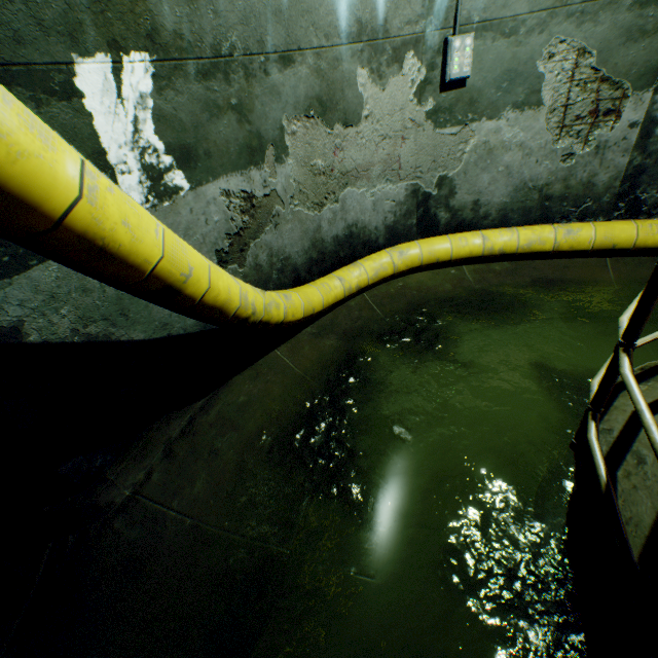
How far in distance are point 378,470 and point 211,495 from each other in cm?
149

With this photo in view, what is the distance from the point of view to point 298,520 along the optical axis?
2.66 metres

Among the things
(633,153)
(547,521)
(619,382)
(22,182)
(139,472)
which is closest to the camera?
(22,182)

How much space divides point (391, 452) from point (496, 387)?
1429 millimetres

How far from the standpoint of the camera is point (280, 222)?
3953 millimetres

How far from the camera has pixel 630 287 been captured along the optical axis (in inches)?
173

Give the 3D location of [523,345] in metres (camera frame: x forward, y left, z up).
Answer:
(4.07, -2.41, -0.21)

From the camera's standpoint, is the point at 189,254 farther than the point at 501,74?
No

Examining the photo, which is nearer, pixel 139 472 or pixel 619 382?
pixel 619 382

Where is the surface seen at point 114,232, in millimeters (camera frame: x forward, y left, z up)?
(1323, 862, 387)

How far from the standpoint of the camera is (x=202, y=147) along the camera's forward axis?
9.75ft

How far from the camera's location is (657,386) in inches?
86.0

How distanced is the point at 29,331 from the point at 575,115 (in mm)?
6026

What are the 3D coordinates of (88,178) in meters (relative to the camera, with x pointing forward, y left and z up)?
(1.19, 0.87, 0.54)

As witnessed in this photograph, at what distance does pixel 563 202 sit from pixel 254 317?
477cm

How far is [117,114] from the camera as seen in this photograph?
233 centimetres

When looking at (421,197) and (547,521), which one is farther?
(421,197)

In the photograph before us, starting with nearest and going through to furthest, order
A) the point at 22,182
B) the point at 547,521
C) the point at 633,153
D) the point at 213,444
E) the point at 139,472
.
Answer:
1. the point at 22,182
2. the point at 547,521
3. the point at 139,472
4. the point at 213,444
5. the point at 633,153

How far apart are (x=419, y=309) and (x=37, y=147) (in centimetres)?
430

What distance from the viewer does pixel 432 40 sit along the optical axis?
12.1ft

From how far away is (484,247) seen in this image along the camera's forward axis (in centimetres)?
480

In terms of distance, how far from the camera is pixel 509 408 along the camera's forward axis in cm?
337

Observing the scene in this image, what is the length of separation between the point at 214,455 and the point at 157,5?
11.5 feet
